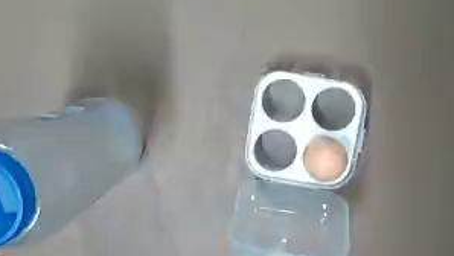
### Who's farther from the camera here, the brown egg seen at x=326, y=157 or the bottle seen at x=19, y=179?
brown egg

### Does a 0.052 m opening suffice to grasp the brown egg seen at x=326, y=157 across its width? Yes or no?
Yes.

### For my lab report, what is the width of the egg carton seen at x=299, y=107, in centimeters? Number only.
10.7

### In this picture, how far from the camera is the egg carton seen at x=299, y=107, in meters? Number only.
0.561

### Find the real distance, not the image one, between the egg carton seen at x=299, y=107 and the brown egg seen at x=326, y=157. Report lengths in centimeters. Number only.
5.8

